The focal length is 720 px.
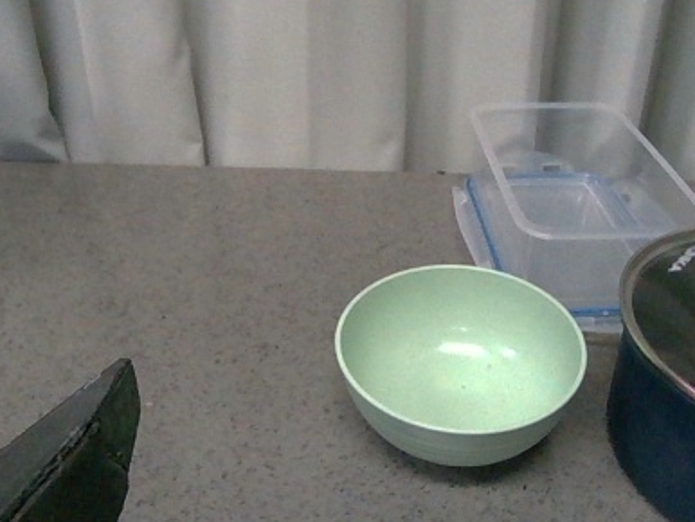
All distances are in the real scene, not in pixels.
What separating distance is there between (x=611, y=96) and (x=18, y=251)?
21.09 inches

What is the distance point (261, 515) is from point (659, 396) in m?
0.205

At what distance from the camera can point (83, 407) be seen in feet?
0.290

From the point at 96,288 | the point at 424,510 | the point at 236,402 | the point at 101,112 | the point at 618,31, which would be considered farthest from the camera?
the point at 101,112

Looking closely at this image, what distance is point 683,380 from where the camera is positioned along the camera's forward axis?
32.1 centimetres

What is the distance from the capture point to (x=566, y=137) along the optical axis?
672 mm

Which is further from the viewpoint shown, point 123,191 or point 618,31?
point 123,191

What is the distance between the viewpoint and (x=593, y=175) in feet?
2.218

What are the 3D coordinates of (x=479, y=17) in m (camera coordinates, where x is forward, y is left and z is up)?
(0.609, -0.115, 0.212)

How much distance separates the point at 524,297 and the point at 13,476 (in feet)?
1.271

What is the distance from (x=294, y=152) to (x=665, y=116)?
363 millimetres

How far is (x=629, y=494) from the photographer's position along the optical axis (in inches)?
15.02

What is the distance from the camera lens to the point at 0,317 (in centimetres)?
51.7

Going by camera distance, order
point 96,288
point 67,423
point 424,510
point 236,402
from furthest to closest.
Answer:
point 96,288
point 236,402
point 424,510
point 67,423

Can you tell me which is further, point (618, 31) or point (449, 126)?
point (449, 126)

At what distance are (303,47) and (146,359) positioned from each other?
307mm

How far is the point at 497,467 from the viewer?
1.302ft

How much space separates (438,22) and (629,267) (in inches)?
12.89

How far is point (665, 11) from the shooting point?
0.610 metres

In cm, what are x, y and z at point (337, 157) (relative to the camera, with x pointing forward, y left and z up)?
(68.6, 0.9, 10.0)

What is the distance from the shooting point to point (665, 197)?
1.808 ft

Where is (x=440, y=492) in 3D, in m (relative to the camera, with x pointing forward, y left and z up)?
(0.384, -0.049, -0.121)

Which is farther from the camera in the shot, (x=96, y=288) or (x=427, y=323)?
(x=96, y=288)
